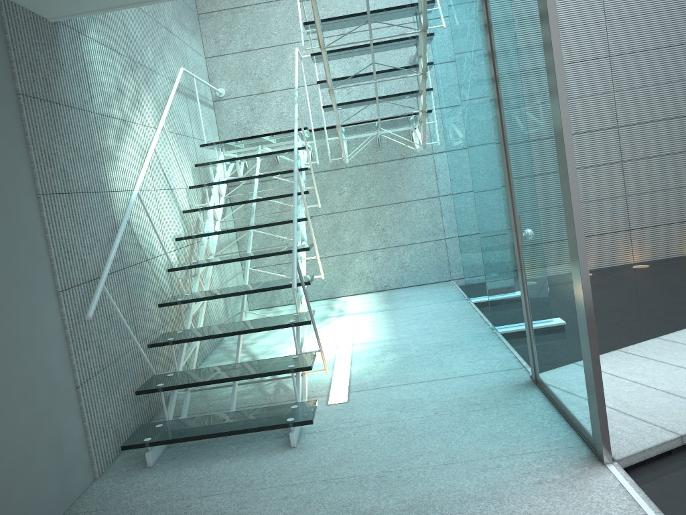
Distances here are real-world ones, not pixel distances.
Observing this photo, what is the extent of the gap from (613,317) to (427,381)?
61.4 inches

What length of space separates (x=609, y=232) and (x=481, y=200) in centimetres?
249

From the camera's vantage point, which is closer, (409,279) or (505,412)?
(505,412)

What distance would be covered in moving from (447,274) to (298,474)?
3.62 m

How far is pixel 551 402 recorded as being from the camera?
8.35 feet

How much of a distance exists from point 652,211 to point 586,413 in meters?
3.87

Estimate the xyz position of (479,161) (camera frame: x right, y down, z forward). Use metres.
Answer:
(0.77, -0.43, 3.35)

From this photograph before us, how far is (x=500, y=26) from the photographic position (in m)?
2.47

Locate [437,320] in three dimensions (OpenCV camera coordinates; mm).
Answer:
(675, 597, 4258)

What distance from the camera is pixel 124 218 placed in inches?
116

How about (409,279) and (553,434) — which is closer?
(553,434)

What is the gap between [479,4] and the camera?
279cm

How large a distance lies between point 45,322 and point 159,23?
2762mm

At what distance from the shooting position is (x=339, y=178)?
5602mm

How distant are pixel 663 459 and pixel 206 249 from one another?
3427mm

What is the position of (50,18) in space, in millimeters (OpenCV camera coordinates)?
(-1318, -984, 2676)

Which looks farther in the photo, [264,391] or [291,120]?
[291,120]

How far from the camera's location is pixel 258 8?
18.0 feet

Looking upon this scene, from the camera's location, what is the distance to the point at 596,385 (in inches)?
77.1

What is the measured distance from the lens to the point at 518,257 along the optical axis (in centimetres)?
273

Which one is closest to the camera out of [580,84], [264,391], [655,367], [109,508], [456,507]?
[456,507]

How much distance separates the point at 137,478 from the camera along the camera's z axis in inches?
96.4

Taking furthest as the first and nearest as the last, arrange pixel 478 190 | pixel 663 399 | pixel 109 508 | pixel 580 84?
pixel 580 84
pixel 478 190
pixel 663 399
pixel 109 508
